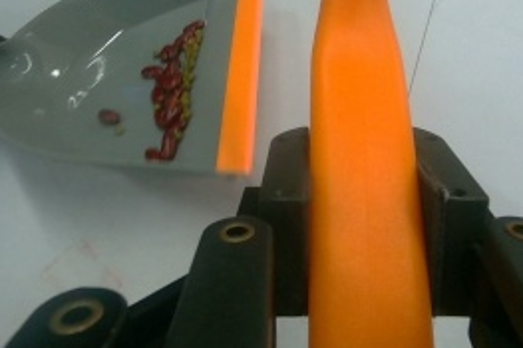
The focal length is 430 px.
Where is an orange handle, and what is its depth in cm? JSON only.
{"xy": [370, 295], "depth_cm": 7.6}
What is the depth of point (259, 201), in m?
0.08
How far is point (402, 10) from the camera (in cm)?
33.8
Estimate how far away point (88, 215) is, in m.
0.25
